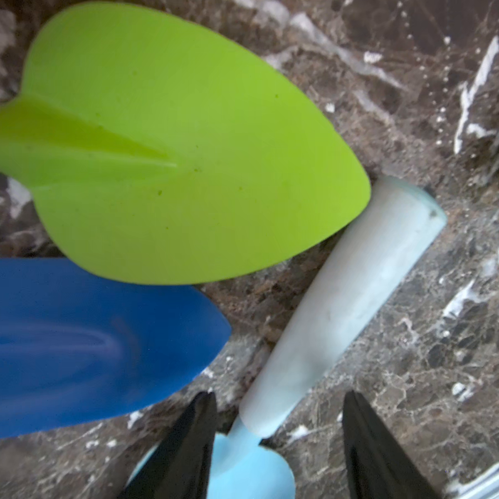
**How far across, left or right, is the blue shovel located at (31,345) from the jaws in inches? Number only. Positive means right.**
-3

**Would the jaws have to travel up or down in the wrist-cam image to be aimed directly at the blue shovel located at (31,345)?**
up

